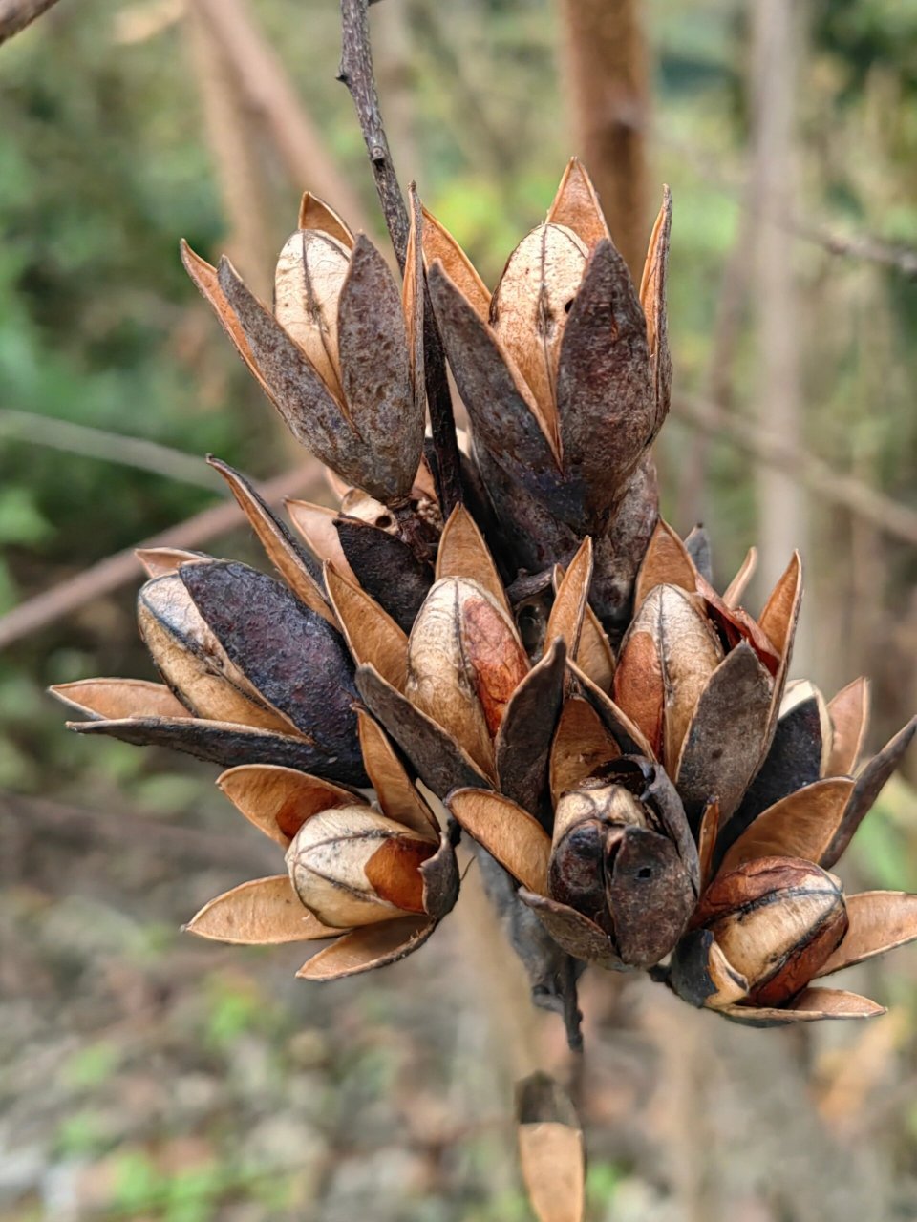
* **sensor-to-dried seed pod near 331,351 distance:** 13.9 cm
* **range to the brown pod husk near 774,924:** 13.7 cm
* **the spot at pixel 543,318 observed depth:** 13.7 cm
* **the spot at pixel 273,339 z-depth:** 13.5 cm
